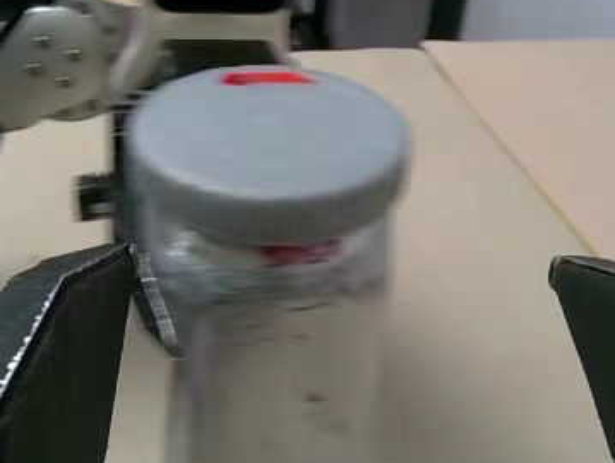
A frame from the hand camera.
distance camera the spot at (451, 107)
a) 2933 millimetres b) 1023 millimetres c) 604 millimetres d) 1732 millimetres
c
The spot at (26, 306) vs the spot at (79, 18), which is nearer the lens?
a) the spot at (79, 18) b) the spot at (26, 306)
b
Any idea how far the spot at (197, 36) is from the spot at (79, 18)?
a) 52 millimetres b) 202 millimetres c) 129 millimetres d) 82 millimetres
d
which one is more distant the spot at (28, 30) or the spot at (197, 36)
a) the spot at (197, 36) b) the spot at (28, 30)
b
How far away does the spot at (165, 50) sit from the point where this was shot?
a) 389 millimetres b) 196 millimetres c) 1528 millimetres d) 771 millimetres
b
Camera-to-spot at (24, 55) range?
a) 253 millimetres b) 149 millimetres
a
